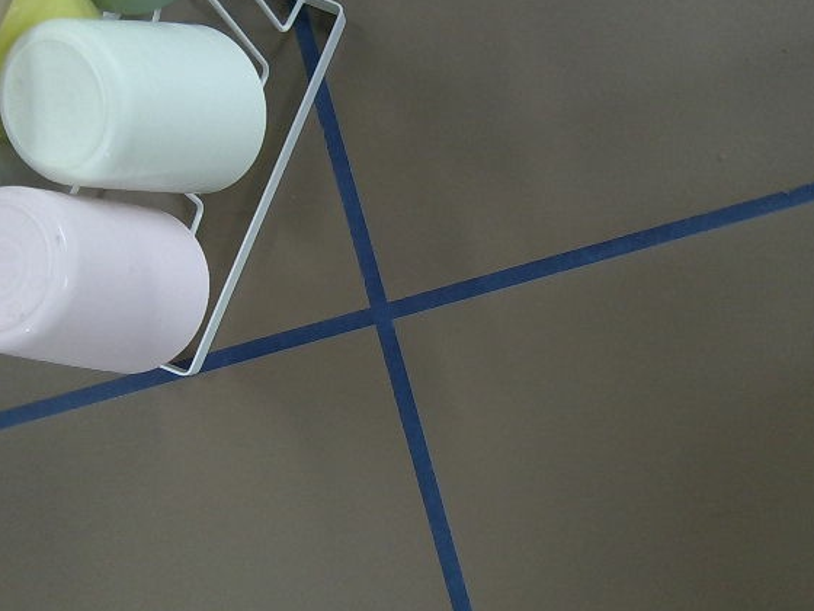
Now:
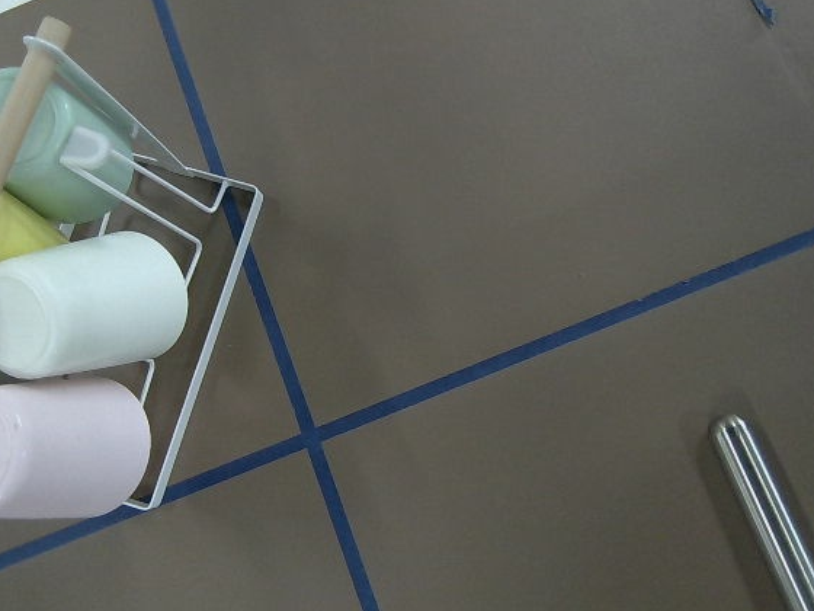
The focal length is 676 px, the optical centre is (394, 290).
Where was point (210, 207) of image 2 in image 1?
[282, 24]
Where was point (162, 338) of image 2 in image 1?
[234, 164]
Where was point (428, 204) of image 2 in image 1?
[546, 51]
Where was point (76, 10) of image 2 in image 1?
out of view
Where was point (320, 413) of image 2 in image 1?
[394, 287]
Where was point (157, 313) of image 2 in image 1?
[236, 129]
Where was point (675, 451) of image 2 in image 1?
[805, 370]
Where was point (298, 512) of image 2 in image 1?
[360, 396]
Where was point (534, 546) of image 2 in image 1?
[630, 459]
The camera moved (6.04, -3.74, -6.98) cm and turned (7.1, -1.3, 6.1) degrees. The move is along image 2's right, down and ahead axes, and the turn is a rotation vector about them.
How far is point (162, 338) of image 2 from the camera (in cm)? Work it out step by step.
In image 1: (234, 164)
Lens distortion: small
With the camera's turn undone = (234, 164) rotated by (-7.1, 1.3, -6.1) degrees = (244, 266)
Shift in x = 244 - 162 = 82 px
Pixels from centre = 244 - 394 = -150 px
Depth = (focal length * move right - pixels from centre * move ahead) / shift = (676 * 6.04 - (-150) * (-6.98)) / 82 = (4083.04 - 1047) / 82 = 3036.04 / 82 = 37.0 cm
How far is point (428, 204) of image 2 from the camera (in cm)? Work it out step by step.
In image 1: (546, 51)
Lens distortion: small
With the camera's turn undone = (546, 51) rotated by (-7.1, 1.3, -6.1) degrees = (535, 126)
Shift in x = 535 - 428 = 107 px
Pixels from centre = 535 - 394 = 141 px
Depth = (focal length * move right - pixels from centre * move ahead) / shift = (676 * 6.04 - 141 * (-6.98)) / 107 = (4083.04 - (-984.18)) / 107 = 5067.22 / 107 = 47.4 cm
